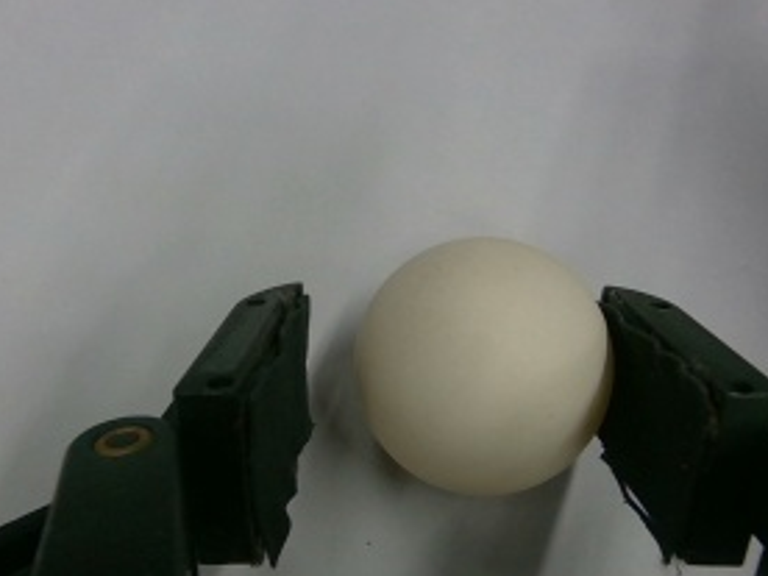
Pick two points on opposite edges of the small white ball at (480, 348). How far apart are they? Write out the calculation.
Actual span ≈ 3.7 cm
Edges: (459, 240), (509, 491)
Span in the image = √((509 − 459)² + (491 − 240)²) = 256 px
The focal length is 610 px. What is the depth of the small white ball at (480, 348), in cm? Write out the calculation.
Depth = focal length × actual span ÷ span in the image = 610 × 3.7 ÷ 256 = 8.8 cm
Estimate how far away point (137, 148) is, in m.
0.13
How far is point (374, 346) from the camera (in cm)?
8.2
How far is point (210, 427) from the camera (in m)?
0.07
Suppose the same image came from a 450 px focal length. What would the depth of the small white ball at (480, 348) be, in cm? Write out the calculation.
Depth = focal length × actual span ÷ span in the image = 450 × 3.7 ÷ 256 = 6.5 cm
